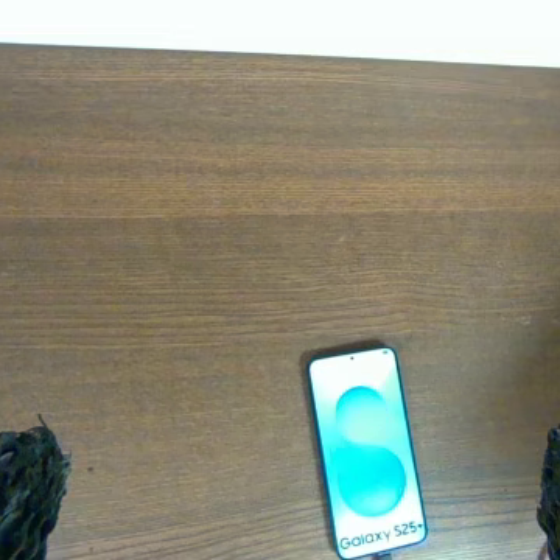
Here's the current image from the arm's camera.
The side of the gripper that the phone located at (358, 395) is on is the right.
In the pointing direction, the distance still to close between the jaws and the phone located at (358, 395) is 0.26 metres.
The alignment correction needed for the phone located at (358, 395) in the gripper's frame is 0.04 metres to the right and 0.19 metres down.
